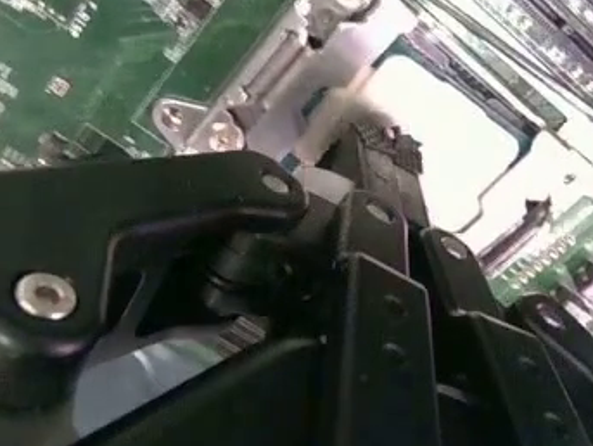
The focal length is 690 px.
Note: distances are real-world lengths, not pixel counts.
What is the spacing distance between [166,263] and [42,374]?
0.03 meters

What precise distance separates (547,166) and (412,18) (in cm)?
4.9

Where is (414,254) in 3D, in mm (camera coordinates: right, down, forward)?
(21, 6, 123)

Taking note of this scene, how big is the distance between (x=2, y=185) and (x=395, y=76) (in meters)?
0.09

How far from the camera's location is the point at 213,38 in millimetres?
155

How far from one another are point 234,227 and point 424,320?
3.1 centimetres

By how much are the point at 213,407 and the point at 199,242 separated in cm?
3.5

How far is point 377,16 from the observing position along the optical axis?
0.14m

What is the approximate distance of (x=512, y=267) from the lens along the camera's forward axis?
0.18 m

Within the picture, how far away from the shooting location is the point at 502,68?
15.1 cm

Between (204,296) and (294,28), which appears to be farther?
(294,28)

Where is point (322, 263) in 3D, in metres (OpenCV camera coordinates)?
(0.004, 0.007, 0.111)

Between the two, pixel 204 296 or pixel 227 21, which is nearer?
pixel 204 296

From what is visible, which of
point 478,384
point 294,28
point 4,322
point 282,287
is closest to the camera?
point 4,322

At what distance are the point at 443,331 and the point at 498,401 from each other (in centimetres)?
2.1

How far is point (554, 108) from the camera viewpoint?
0.16 metres

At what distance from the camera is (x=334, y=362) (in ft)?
0.26

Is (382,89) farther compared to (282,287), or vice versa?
(382,89)

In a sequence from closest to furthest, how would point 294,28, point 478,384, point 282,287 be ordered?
point 478,384 → point 282,287 → point 294,28

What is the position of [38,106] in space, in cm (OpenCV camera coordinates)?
(-6.2, -2.8, 16.7)

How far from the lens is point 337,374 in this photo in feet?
0.25

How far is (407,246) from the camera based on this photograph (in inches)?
4.63

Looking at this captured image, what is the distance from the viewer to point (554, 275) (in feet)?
0.61
